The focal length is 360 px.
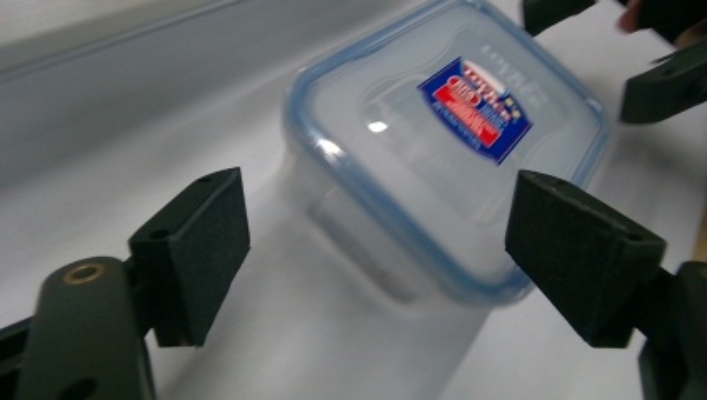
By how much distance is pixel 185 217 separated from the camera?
2.83 inches

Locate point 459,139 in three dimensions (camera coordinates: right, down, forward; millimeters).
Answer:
(34, -20, 115)

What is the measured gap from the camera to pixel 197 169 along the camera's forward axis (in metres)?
0.14

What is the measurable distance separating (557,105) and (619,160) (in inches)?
5.04

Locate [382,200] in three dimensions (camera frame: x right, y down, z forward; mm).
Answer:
(8, 0, 98)

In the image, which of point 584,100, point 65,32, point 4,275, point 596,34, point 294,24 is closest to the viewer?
point 4,275

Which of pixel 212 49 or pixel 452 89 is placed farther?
pixel 212 49

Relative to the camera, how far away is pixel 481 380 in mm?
137

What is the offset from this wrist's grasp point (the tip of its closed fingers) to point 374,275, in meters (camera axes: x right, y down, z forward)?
(-0.002, 0.028, 0.030)

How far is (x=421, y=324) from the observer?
0.14 meters

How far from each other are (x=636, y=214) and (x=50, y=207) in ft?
0.93

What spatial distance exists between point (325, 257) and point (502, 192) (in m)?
0.07

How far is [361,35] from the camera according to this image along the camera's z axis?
0.669ft

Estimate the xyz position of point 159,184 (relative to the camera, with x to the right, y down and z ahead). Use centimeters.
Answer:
(-7.0, -0.6, 13.0)

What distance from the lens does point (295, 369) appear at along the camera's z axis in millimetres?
118

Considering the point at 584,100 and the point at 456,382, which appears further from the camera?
the point at 584,100

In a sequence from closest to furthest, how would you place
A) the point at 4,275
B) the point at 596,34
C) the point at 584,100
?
the point at 4,275 < the point at 584,100 < the point at 596,34

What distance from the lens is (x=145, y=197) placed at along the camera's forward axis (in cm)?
12.7

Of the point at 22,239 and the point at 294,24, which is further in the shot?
the point at 294,24

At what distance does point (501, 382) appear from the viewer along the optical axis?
13.9 cm

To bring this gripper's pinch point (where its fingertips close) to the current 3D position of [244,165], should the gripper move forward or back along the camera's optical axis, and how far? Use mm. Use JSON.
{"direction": "forward", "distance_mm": 33}

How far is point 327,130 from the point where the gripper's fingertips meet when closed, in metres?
0.03

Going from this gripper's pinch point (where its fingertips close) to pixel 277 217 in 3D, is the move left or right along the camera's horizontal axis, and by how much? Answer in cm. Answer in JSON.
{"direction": "left", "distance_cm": 3.9}

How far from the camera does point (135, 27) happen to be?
149 mm

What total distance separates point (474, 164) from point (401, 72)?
0.128 feet

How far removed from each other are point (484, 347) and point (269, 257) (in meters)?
0.09

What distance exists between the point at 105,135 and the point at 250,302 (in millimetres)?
81
